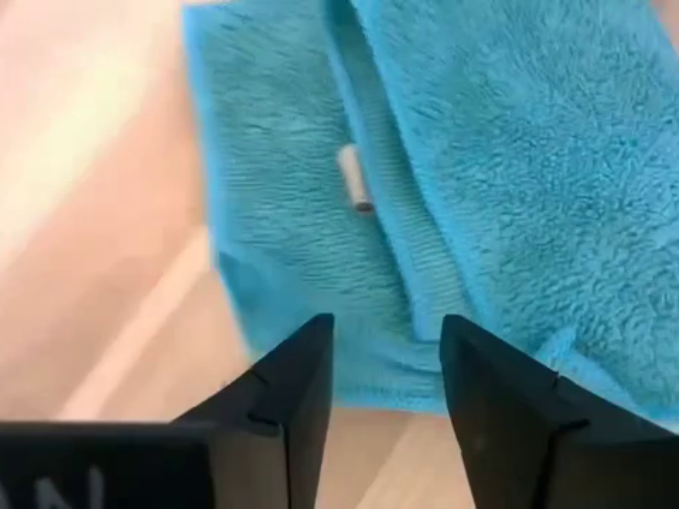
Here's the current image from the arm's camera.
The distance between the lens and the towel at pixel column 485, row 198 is 14.1 cm.
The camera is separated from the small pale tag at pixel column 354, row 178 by 14.3 cm.
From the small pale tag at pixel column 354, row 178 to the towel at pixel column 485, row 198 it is 4.1 cm.
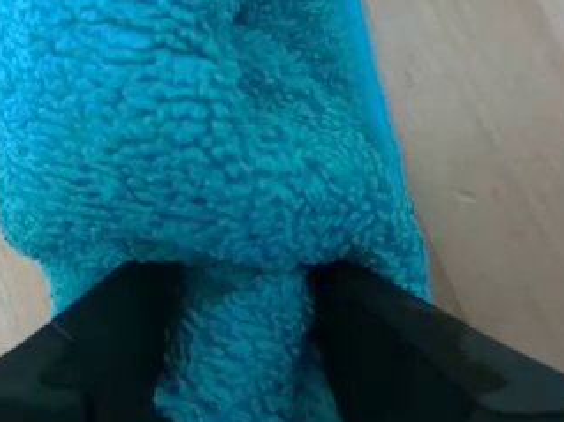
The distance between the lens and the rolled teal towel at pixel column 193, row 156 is 8.6 cm.
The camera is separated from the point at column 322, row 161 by 9.4 cm.
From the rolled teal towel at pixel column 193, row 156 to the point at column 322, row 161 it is 2.1 cm.
